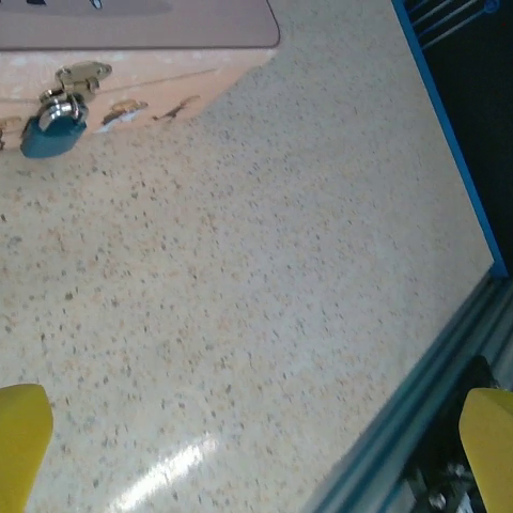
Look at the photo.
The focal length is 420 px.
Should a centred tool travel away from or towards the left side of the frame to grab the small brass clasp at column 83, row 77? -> Towards.
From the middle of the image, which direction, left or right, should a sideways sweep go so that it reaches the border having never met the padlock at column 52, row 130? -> Right.
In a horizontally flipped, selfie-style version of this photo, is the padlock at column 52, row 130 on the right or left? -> Right.
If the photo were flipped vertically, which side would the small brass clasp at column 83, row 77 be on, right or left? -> Left.
